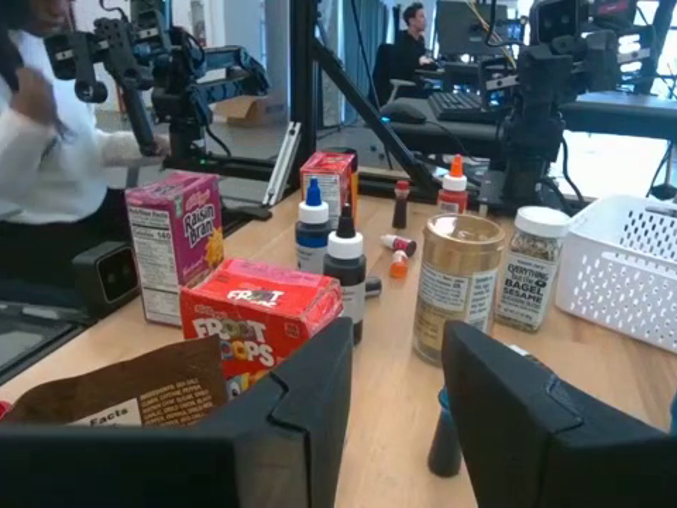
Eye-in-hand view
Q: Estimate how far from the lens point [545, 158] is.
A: 66.2 cm
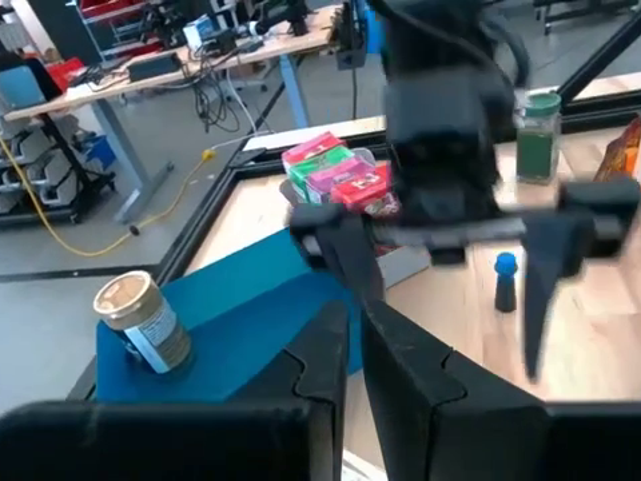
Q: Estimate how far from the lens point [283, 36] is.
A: 201.5 cm
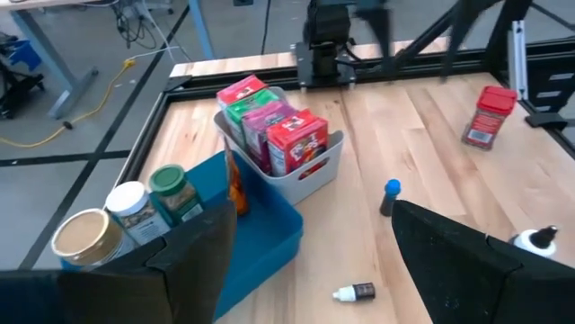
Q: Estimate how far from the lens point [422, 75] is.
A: 64.6 cm
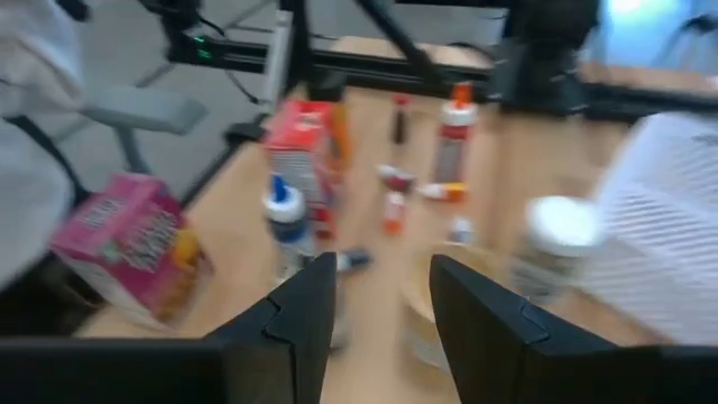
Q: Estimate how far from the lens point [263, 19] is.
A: 310.8 cm
